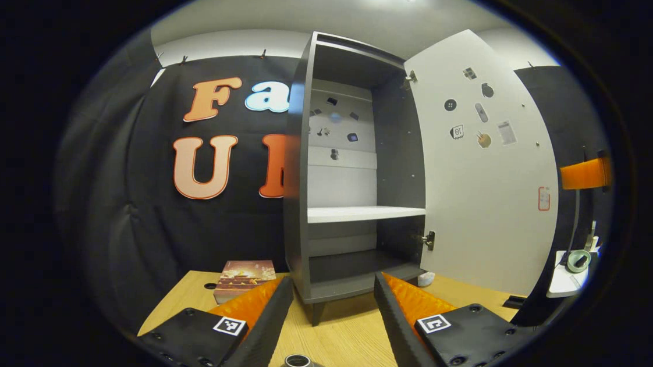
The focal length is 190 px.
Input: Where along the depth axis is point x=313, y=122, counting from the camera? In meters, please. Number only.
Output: 0.695
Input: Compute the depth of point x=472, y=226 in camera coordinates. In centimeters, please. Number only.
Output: 32.2
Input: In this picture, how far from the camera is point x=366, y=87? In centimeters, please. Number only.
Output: 76.4
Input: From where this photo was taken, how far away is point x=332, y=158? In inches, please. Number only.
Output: 27.0
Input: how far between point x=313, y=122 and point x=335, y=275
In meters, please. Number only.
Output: 0.614
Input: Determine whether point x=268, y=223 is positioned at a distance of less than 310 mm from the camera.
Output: no
